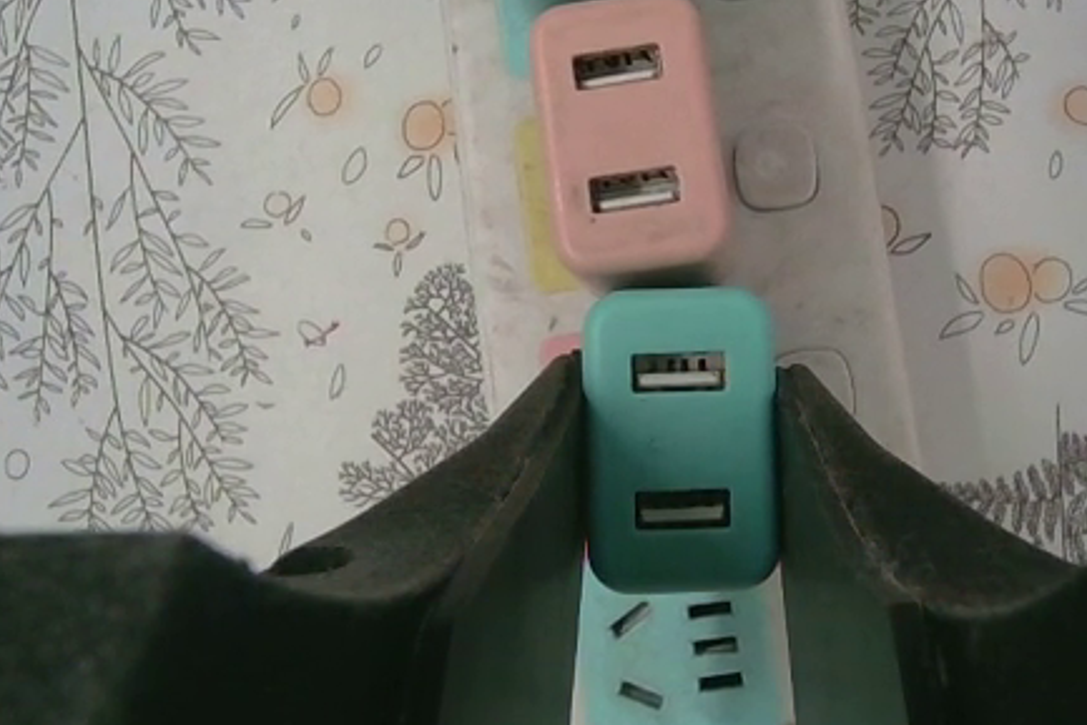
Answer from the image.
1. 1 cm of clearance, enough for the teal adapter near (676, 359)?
no
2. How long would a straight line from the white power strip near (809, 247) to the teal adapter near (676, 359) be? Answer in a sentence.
The white power strip near (809, 247) and the teal adapter near (676, 359) are 6.1 cm apart.
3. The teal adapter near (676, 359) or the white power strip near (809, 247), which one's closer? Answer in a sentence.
Of the teal adapter near (676, 359) and the white power strip near (809, 247), the one nearer the lens is the teal adapter.
